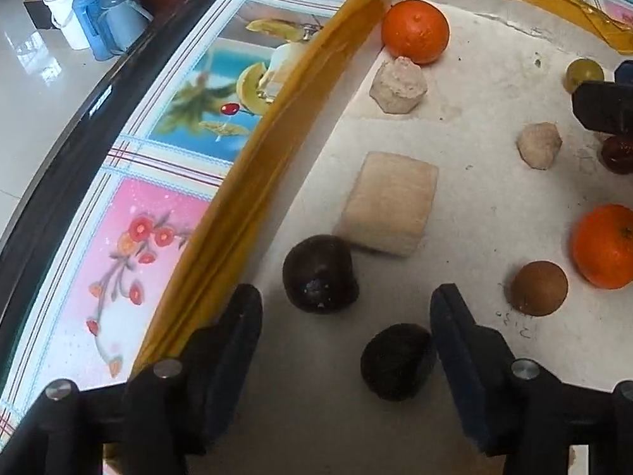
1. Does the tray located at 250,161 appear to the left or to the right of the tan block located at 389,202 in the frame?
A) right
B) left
B)
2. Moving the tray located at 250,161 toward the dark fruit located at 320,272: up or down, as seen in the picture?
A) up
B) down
B)
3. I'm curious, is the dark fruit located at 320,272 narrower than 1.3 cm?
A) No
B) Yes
A)
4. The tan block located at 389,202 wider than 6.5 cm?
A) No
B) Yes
A)
